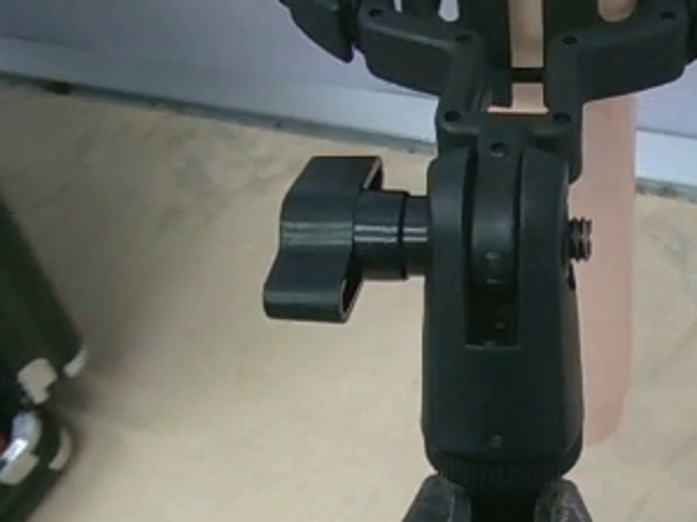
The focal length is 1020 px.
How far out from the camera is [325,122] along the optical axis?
18.70 inches

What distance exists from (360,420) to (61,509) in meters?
0.137

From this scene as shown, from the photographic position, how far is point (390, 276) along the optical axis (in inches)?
4.66

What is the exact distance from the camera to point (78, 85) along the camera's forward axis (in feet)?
1.831

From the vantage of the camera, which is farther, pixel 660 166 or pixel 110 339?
pixel 110 339

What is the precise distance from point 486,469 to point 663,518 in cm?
24.6

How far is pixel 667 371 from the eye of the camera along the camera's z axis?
357mm

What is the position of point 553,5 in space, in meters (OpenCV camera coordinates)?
(0.032, -0.039, 0.159)

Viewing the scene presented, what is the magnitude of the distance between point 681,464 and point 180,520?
0.201 metres

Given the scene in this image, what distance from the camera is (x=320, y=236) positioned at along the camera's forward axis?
0.117 m

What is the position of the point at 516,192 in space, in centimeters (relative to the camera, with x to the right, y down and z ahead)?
(1.9, -0.8, 11.5)

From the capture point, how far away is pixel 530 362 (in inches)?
4.49

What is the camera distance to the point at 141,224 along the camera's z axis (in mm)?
489

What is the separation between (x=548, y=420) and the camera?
4.51 inches

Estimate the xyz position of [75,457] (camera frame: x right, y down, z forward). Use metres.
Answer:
(-0.114, 0.085, 0.448)

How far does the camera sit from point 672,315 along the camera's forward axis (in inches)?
14.36

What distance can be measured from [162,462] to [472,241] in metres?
0.339

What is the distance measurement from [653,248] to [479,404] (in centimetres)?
28.4

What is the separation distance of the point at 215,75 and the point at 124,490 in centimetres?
20.5
